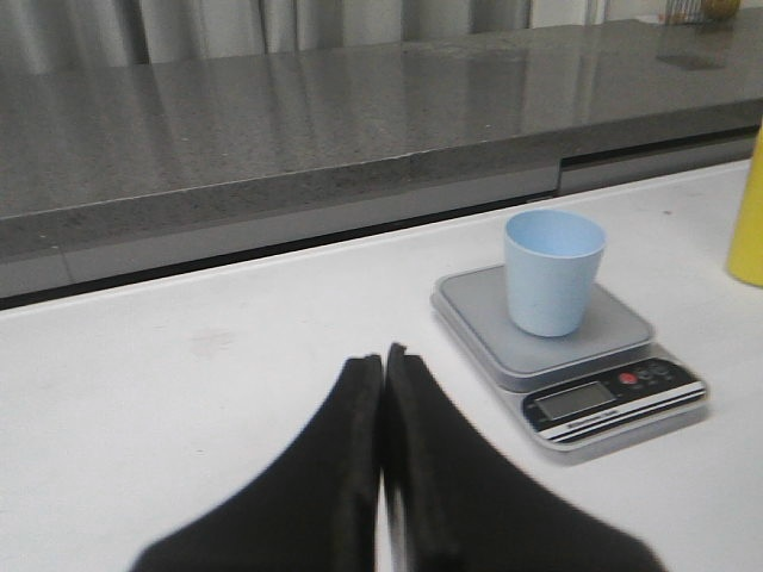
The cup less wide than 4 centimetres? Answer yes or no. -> No.
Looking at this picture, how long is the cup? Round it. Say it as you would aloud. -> Ten centimetres.
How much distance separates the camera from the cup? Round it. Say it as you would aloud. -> Forty-three centimetres.
